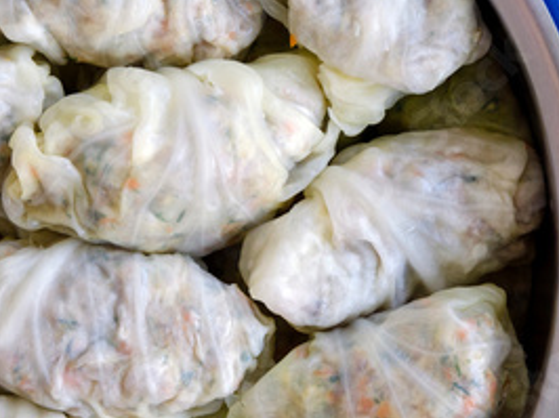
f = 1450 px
**How much jaw opening does the cabbage roll seen at <171, 152> require?**
56 mm or so.

**How long is the cabbage roll seen at <171, 152>, measured along its longest visible side?**
around 101 mm

**I'd like the distance from the camera to the cabbage roll seen at <171, 152>.**
The camera is 438 mm from the cabbage roll seen at <171, 152>.

